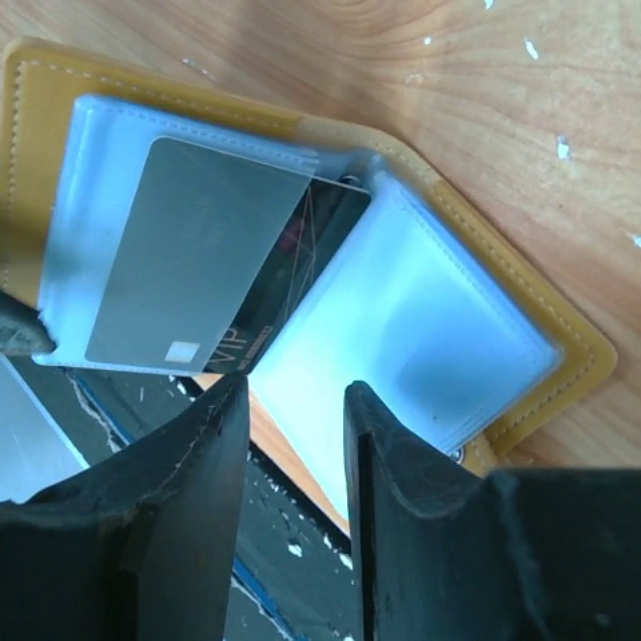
estimated depth of the grey card: 12.9cm.
the grey card physical width: 3.4cm.
